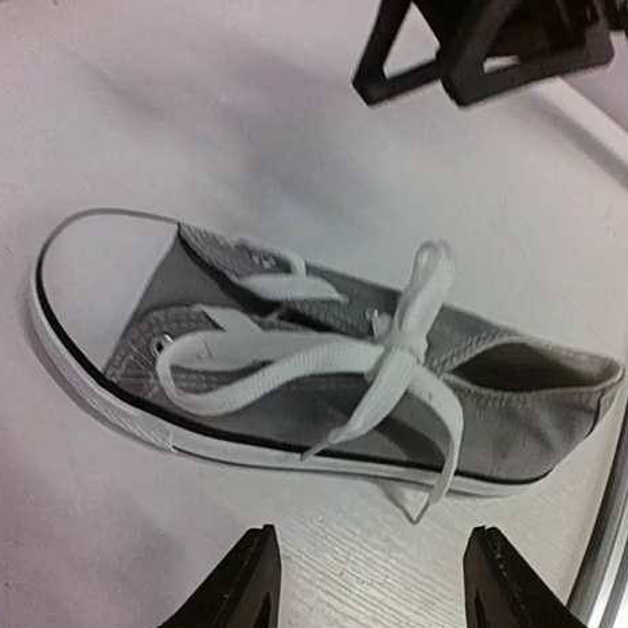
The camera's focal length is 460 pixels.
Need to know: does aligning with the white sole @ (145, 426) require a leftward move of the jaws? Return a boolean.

true

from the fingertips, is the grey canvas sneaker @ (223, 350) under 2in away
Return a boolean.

false

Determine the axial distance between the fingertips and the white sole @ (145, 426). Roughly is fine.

6cm

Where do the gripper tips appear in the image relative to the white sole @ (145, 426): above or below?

below

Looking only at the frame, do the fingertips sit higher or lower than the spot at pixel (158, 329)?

lower

